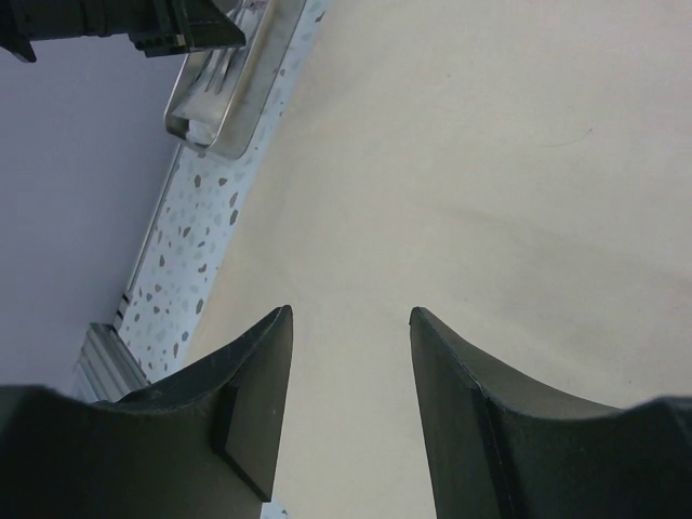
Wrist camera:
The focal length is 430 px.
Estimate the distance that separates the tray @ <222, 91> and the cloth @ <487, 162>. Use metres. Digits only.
0.343
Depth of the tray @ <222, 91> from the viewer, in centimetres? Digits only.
50.0
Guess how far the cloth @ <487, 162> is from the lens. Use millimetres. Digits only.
310
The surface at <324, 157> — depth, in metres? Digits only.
0.420
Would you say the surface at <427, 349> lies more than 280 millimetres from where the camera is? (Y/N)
N
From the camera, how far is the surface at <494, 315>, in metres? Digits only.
0.288
